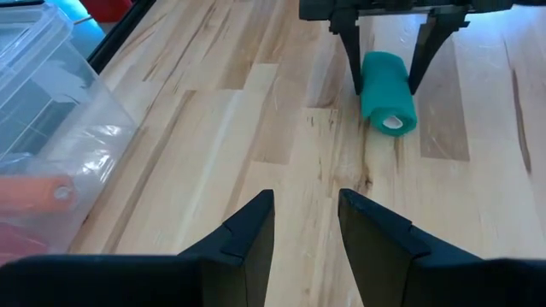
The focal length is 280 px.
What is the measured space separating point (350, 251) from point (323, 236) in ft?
0.57

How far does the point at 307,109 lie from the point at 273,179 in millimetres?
101

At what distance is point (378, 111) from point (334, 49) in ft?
0.53

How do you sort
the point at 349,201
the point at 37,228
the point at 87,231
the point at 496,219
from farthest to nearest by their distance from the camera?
the point at 87,231 → the point at 37,228 → the point at 496,219 → the point at 349,201

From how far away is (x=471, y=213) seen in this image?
0.800ft

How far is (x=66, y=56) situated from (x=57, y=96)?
3.9 cm

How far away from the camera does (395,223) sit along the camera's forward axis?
74 millimetres

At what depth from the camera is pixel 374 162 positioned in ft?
0.95

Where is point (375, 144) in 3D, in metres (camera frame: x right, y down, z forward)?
(0.112, -0.010, 0.300)

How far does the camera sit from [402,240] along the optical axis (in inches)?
2.52

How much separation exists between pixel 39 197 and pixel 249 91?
0.860 ft

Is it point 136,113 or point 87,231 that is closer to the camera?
point 87,231

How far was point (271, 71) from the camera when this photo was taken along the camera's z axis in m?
0.40

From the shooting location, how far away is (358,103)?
1.101 ft

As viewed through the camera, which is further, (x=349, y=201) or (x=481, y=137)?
(x=481, y=137)

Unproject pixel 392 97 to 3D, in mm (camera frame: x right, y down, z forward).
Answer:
(121, -57, 277)

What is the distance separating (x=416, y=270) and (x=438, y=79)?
34.5 cm

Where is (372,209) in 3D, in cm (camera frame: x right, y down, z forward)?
(3.1, 1.7, 8.4)

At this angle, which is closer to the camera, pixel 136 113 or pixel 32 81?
pixel 32 81

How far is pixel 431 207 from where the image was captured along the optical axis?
253 mm

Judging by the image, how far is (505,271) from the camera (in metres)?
0.04

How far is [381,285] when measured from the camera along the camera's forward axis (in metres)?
0.07

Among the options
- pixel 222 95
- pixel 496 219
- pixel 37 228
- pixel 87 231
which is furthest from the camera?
pixel 222 95
